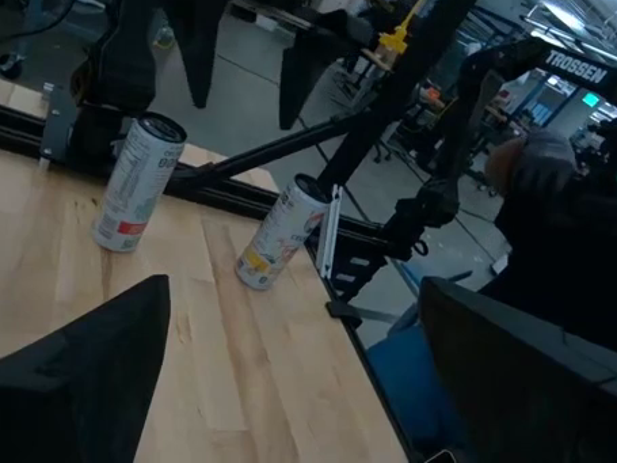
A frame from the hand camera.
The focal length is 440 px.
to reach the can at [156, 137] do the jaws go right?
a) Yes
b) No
b) No
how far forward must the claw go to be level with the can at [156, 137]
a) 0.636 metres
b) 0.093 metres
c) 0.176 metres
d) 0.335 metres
d) 0.335 metres
